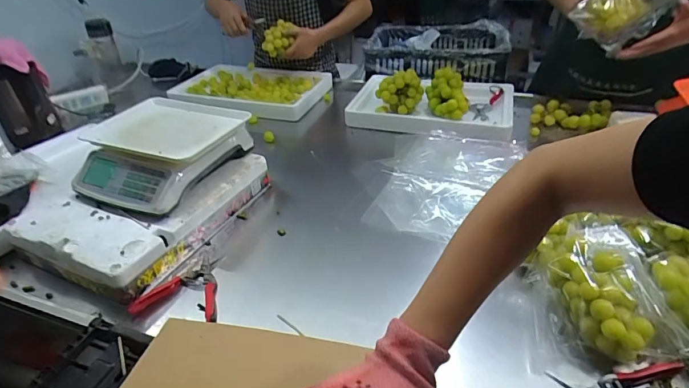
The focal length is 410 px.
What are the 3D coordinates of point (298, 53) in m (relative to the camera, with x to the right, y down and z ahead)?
(-0.159, -0.486, 1.409)

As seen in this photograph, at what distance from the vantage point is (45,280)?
2.369 ft

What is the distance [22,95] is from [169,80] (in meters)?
0.65

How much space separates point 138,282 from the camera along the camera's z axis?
654 mm

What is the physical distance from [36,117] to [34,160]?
31.7 centimetres

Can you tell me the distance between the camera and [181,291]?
0.68 meters

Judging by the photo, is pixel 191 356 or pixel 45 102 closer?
pixel 191 356

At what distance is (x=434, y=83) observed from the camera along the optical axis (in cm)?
115.1

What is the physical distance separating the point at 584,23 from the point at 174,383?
1060 millimetres

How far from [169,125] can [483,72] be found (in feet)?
3.34

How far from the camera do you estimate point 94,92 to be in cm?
141.0

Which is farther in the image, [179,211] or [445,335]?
[179,211]

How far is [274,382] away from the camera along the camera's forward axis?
1.389ft

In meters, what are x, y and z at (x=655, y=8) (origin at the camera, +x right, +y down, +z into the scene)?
(0.720, -0.429, 0.940)

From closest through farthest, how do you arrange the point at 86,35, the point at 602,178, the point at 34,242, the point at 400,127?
the point at 602,178 < the point at 34,242 < the point at 400,127 < the point at 86,35

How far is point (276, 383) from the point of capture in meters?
0.42

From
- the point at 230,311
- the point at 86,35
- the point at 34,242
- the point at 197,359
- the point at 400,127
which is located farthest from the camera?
the point at 86,35

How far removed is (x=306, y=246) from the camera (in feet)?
2.50

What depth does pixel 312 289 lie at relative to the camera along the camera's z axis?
68.0 cm

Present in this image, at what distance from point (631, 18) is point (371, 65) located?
2.627 feet

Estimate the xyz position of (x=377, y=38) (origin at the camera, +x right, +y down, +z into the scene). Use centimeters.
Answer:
(13.4, -62.3, 162.7)

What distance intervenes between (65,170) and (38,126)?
352 mm
